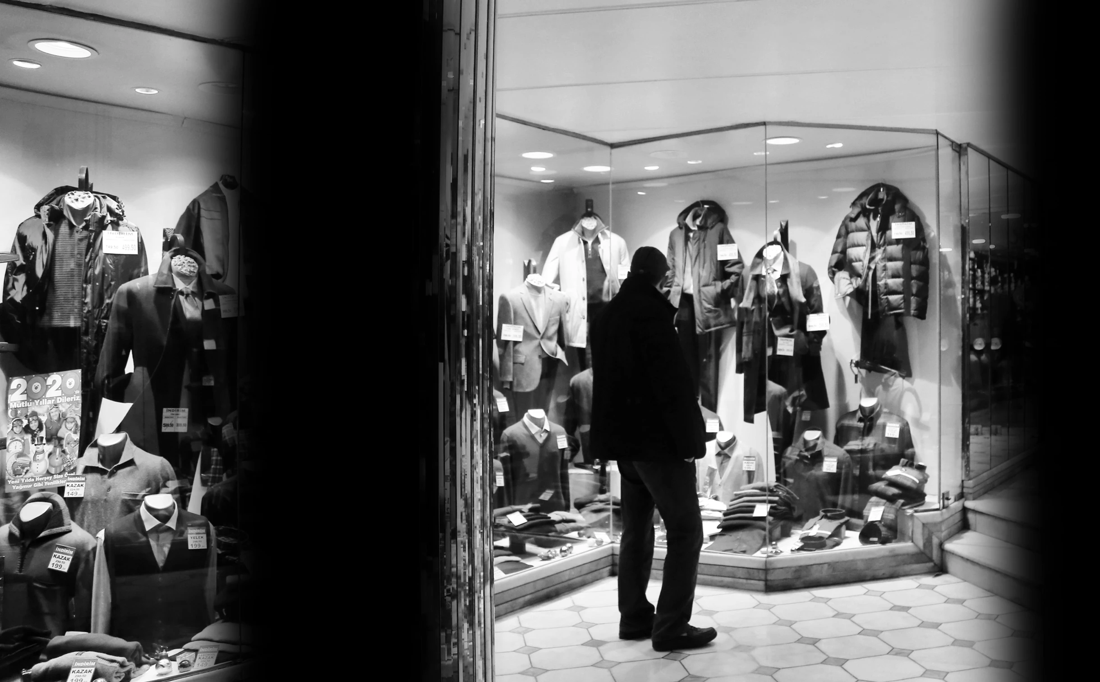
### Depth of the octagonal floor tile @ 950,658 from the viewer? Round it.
4.3 metres

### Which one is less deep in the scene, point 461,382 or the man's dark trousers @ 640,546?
point 461,382

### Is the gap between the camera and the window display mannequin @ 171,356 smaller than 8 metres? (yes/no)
yes

